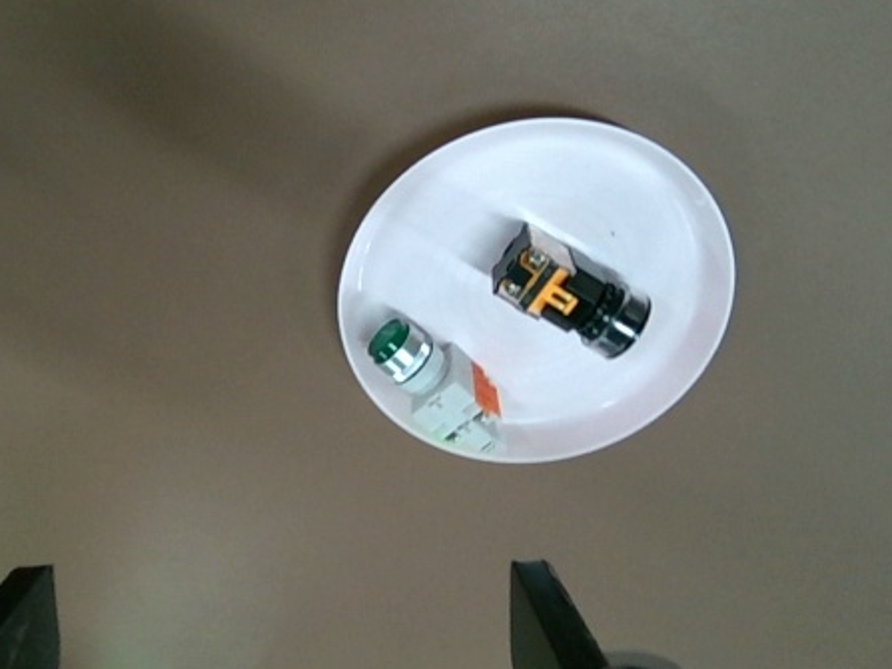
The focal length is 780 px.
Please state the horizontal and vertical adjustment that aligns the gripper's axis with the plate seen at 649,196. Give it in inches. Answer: right 6.2 inches / up 3.3 inches
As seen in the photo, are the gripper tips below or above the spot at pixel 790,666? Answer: above
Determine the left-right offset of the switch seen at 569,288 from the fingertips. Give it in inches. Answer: right 4.6 inches
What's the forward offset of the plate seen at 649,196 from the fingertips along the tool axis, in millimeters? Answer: 198 millimeters
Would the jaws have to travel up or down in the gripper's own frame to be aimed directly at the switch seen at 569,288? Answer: up
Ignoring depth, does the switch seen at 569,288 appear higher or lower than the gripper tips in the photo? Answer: higher
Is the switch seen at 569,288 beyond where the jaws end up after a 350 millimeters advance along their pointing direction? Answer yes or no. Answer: no
